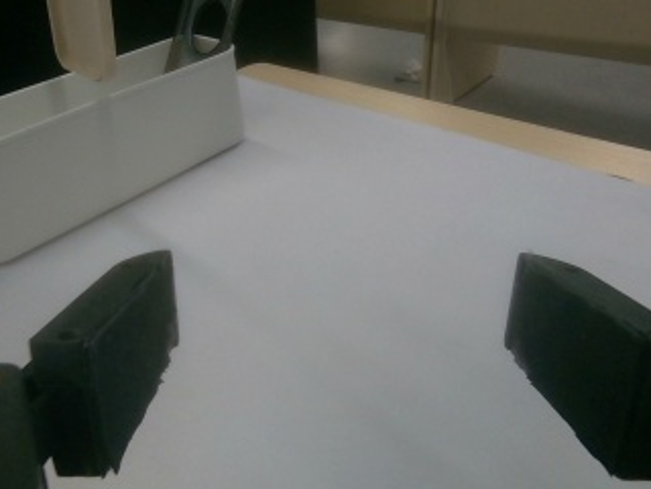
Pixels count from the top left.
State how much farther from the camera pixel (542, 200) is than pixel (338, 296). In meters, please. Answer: 0.060 m.
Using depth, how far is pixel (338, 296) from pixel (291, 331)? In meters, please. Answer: 0.040 m.
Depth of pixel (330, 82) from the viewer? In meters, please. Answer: 0.630 m.
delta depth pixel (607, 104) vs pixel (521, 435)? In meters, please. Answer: 1.693 m.
